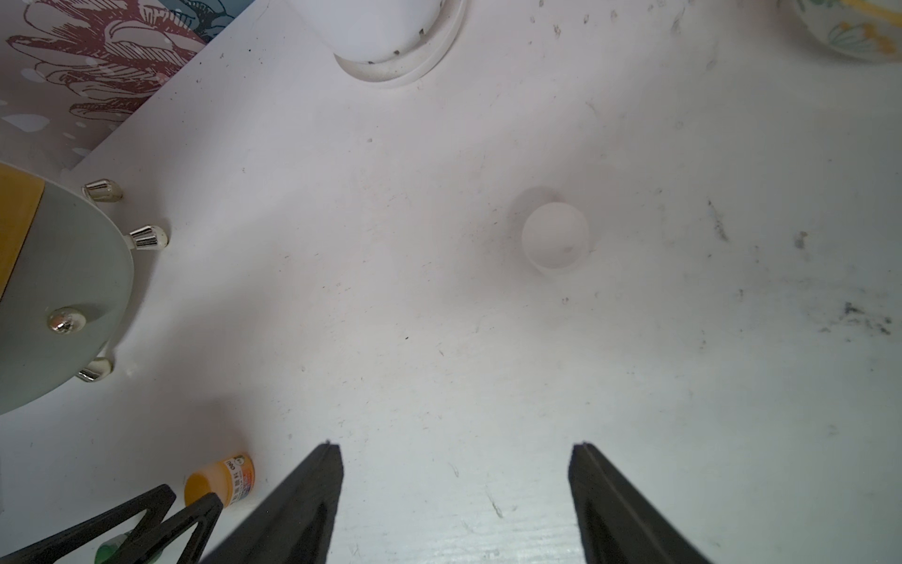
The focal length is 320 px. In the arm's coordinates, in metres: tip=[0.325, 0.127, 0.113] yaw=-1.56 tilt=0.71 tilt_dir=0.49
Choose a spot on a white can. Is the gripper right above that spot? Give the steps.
White can: pixel (555, 237)
Where the gripper would land: (518, 395)
Gap right in the picture ~ 0.027 m
Gap up in the picture ~ 0.080 m
Picture right, in the arm's axes = (cos(yaw), sin(yaw)) = (cos(-1.56), sin(-1.56)) = (0.011, -1.000)
Picture up, in the arm's axes = (-sin(yaw), cos(yaw)) = (1.000, 0.011)
Move = gap right * picture right + gap up * picture up = 0.027 * (0.011, -1.000) + 0.080 * (1.000, 0.011) = (0.080, -0.026) m
Target = tip + move = (0.325, 0.127) + (0.080, -0.026) = (0.405, 0.101) m
Distance to move = sqrt(0.080**2 + (-0.026)**2) = 0.084 m
Lined up (within 0.02 m)? 0.084 >= 0.02, so no
